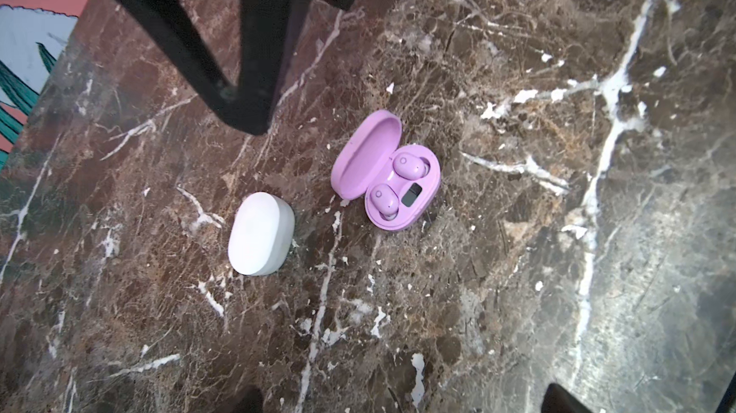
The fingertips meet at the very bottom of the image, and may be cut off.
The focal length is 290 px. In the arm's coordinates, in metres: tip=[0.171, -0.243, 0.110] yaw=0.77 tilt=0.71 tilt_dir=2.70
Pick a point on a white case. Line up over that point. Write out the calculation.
White case: pixel (260, 234)
Going straight down, the gripper lands at: (440, 348)
Error right in the image: about -0.126 m
Error up in the image: about 0.074 m
Image right, in the arm's axes = (cos(yaw), sin(yaw)) = (cos(0.77), sin(0.77)) = (0.718, 0.696)
Image up, in the arm's axes = (-sin(yaw), cos(yaw)) = (-0.696, 0.718)
Move = error right * image right + error up * image up = -0.126 * (0.718, 0.696) + 0.074 * (-0.696, 0.718) = (-0.142, -0.035) m
New position = tip + move = (0.171, -0.243) + (-0.142, -0.035) = (0.029, -0.278) m
Length of the move = sqrt((-0.142)^2 + (-0.035)^2) = 0.146 m
Lined up to begin with (within 0.02 m)? 0.146 >= 0.02, so no
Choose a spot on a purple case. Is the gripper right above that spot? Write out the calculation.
Purple case: pixel (388, 181)
Going straight down, the gripper lands at: (440, 348)
Error right in the image: about -0.028 m
Error up in the image: about 0.104 m
Image right, in the arm's axes = (cos(yaw), sin(yaw)) = (cos(0.77), sin(0.77)) = (0.718, 0.696)
Image up, in the arm's axes = (-sin(yaw), cos(yaw)) = (-0.696, 0.718)
Move = error right * image right + error up * image up = -0.028 * (0.718, 0.696) + 0.104 * (-0.696, 0.718) = (-0.092, 0.055) m
New position = tip + move = (0.171, -0.243) + (-0.092, 0.055) = (0.079, -0.188) m
Length of the move = sqrt((-0.092)^2 + 0.055^2) = 0.107 m
Lined up (within 0.02 m)? 0.107 >= 0.02, so no
